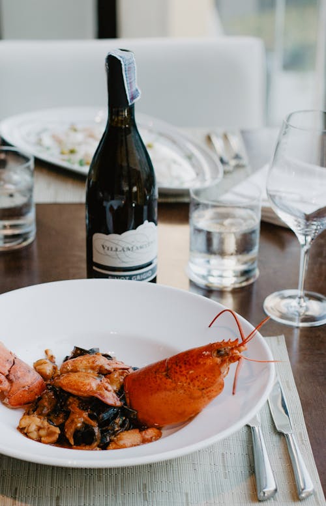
Along the viewing direction, how far away is the lobster near <185, 379>?
=> It's roughly 88 centimeters from the lens.
Checking: how far is the drinking glass near <223, 236> from my camera right now?
=> Approximately 115 centimeters.
Depth of the white wine bottle from the viewer?
=> Roughly 111 centimeters.
